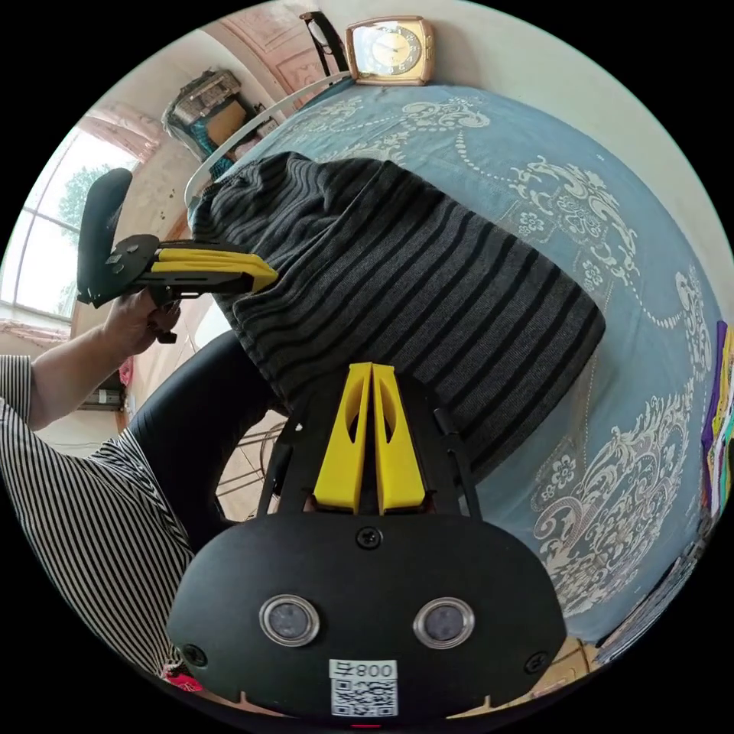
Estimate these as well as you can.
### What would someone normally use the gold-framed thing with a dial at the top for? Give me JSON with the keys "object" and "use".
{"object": "clock", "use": "telling the time"}

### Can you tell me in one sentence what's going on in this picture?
A person in a striped top holds a black and yellow gripper beside a dark striped piece of fabric lying on a blue patterned cover, seen through a round fisheye view with another gripper in front.

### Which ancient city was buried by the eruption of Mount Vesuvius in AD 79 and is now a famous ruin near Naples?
It was Pompeii.

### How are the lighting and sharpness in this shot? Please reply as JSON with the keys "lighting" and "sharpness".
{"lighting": "bright indoor light, with a very bright window on the left", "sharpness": "mostly clear, with strong fisheye curving"}

### how far away is the pants at (413, 260) from the camera in this shot
Use cm. Return JSON.
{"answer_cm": 23.9}

